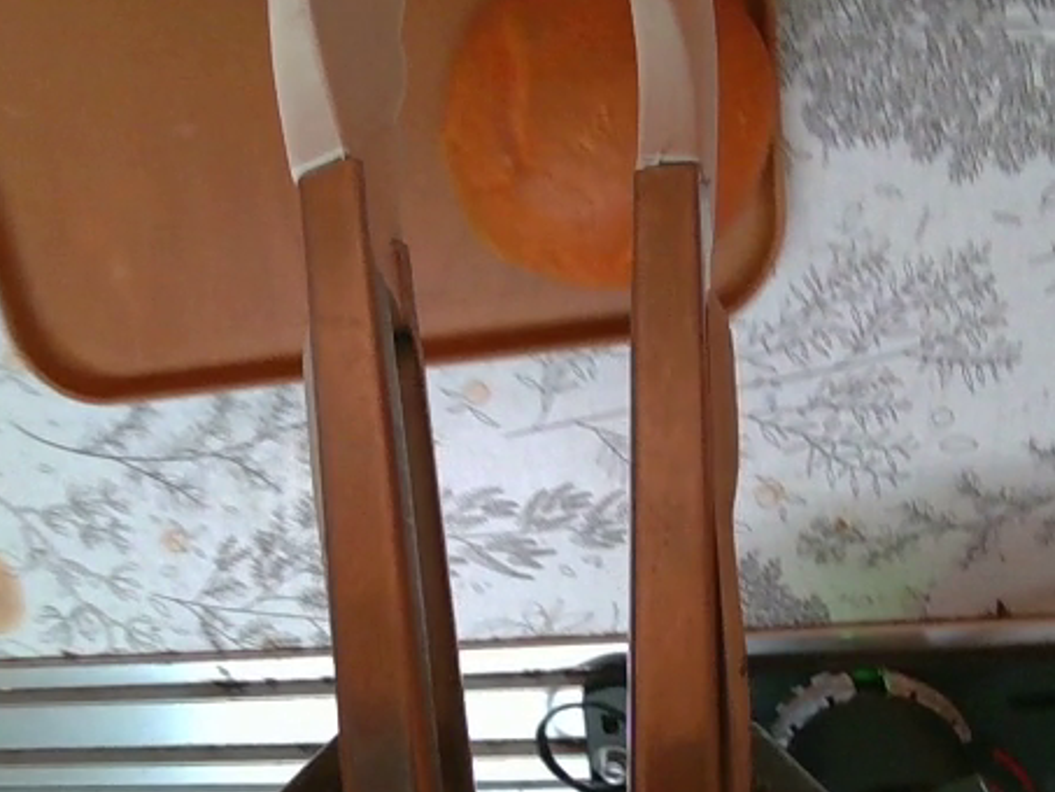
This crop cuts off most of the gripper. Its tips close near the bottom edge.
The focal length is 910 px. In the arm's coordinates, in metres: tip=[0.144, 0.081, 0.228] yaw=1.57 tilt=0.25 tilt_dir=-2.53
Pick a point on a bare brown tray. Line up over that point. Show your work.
Bare brown tray: at (91, 33)
Where the gripper would land: (633, 392)
Error right in the image ≈ -0.176 m
Error up in the image ≈ 0.119 m
Image right, in the arm's axes = (cos(yaw), sin(yaw)) = (cos(1.57), sin(1.57)) = (0.001, 1.000)
Image up, in the arm's axes = (-sin(yaw), cos(yaw)) = (-1.000, 0.001)
Move = error right × image right + error up × image up = -0.176 × (0.001, 1.000) + 0.119 × (-1.000, 0.001) = (-0.119, -0.176) m
Target = tip + move = (0.144, 0.081) + (-0.119, -0.176) = (0.025, -0.095) m
Length of the move = √((-0.119)² + (-0.176)²) = 0.212 m
Lined up before the move (within 0.02 m)? 0.212 ≥ 0.02, so no
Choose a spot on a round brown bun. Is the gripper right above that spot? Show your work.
Round brown bun: at (541, 99)
Where the gripper would land: (633, 392)
Error right in the image ≈ -0.023 m
Error up in the image ≈ 0.087 m
Image right, in the arm's axes = (cos(yaw), sin(yaw)) = (cos(1.57), sin(1.57)) = (0.001, 1.000)
Image up, in the arm's axes = (-sin(yaw), cos(yaw)) = (-1.000, 0.001)
Move = error right × image right + error up × image up = -0.023 × (0.001, 1.000) + 0.087 × (-1.000, 0.001) = (-0.087, -0.023) m
Target = tip + move = (0.144, 0.081) + (-0.087, -0.023) = (0.057, 0.058) m
Length of the move = √((-0.087)² + (-0.023)²) = 0.090 m
Lined up (within 0.02 m)? 0.090 ≥ 0.02, so no
